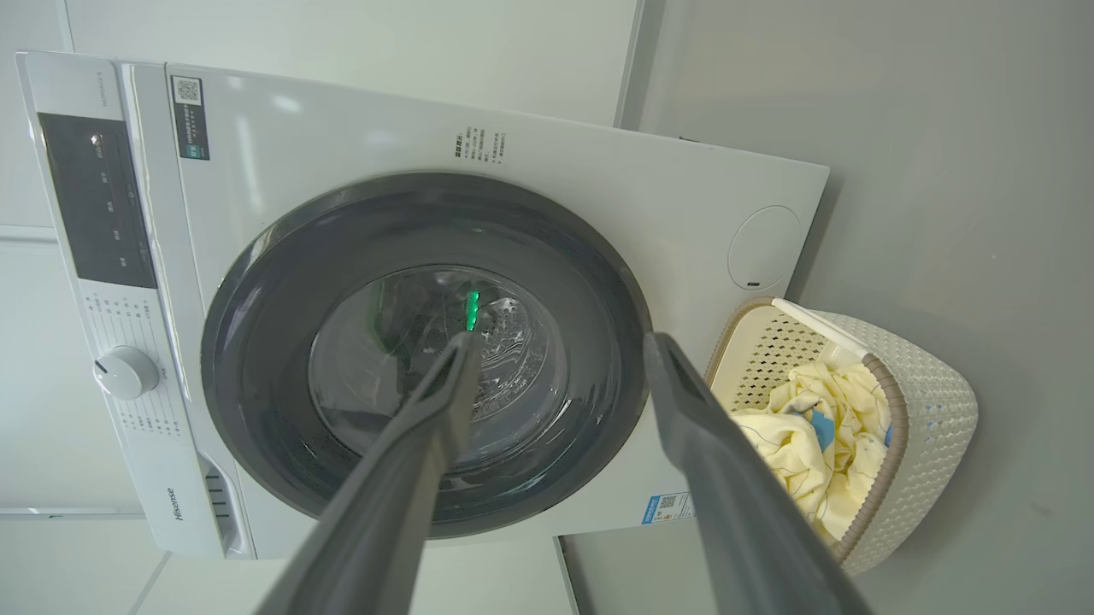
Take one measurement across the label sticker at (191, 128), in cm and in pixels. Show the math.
Physical size ≈ 6.1 cm
Edge pixels: (186, 77), (194, 158)
Size in the image = sqrt((194 - 186)^2 + (158 - 77)^2) = 81 px
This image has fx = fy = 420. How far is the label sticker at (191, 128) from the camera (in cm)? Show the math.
Depth = focal length * physical size / size in the image = 420 * 6.1 / 81 = 31.6 cm
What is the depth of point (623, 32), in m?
0.915
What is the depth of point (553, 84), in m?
0.933
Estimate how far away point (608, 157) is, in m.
0.417
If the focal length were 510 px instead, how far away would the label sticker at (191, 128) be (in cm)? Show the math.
Depth = focal length * physical size / size in the image = 510 * 6.1 / 81 = 38.4 cm
